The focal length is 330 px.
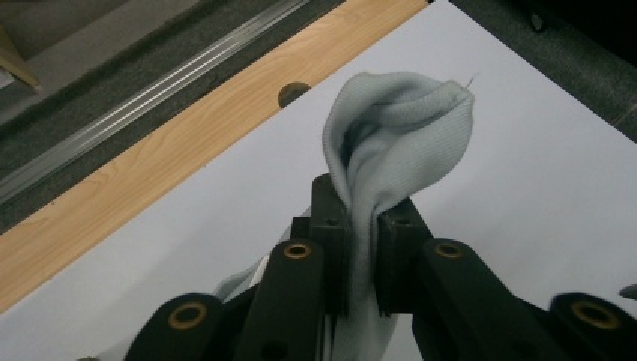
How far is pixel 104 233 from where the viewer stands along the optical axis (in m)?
0.380

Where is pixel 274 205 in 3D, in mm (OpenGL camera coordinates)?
(-48, -29, -366)

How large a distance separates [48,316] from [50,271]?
5.5cm

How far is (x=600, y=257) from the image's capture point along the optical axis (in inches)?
13.13

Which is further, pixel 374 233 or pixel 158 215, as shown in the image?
pixel 158 215

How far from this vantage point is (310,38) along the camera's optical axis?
0.476 metres

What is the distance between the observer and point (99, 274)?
34.6 cm

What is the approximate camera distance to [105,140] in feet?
3.647

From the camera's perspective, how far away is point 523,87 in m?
0.410

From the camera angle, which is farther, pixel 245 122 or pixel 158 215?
pixel 245 122

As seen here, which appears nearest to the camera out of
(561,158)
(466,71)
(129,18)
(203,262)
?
(203,262)

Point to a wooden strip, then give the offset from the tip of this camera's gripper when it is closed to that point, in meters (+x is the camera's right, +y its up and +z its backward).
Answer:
[150, 166], offset (-0.221, 0.024, -0.297)

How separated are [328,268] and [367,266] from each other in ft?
0.046

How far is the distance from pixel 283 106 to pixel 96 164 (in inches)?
37.34

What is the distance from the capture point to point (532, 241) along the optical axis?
0.342m

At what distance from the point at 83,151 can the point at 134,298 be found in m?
0.989

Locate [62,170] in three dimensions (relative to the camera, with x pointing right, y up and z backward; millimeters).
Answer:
(-850, 31, -1076)

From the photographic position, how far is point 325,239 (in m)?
0.081

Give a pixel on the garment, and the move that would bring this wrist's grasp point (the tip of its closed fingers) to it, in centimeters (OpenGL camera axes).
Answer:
[398, 119], offset (1.3, 2.4, 2.0)
